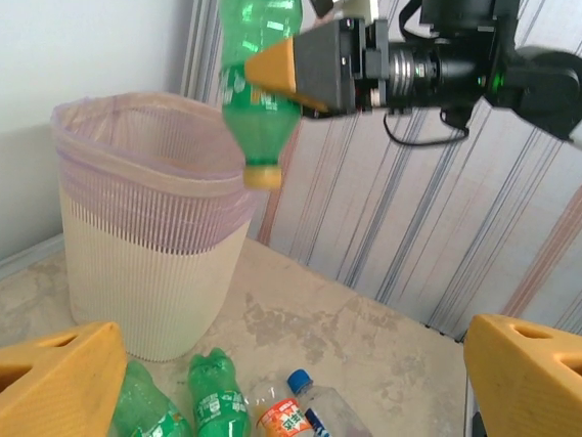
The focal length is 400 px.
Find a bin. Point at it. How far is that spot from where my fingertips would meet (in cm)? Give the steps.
Where the fingertips would meet: pixel (290, 334), depth ≈ 9.4 cm
Bin: pixel (159, 207), depth ≈ 41.9 cm
Forward = object depth - fingertip depth = 41.9 - 9.4 = 32.5 cm
Right of the fingertips ≈ -13.6 cm
Down from the fingertips ≈ -1.5 cm
Total distance = sqrt(forward^2 + right^2 + down^2) = sqrt(32.5^2 + (-13.6)^2 + (-1.5)^2) = 35.3 cm
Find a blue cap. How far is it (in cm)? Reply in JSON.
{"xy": [299, 380], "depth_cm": 53.7}
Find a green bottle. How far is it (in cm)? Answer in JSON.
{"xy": [144, 413], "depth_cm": 43.1}
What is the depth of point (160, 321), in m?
0.51
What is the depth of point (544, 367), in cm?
6.5
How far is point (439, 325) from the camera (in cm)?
82.6
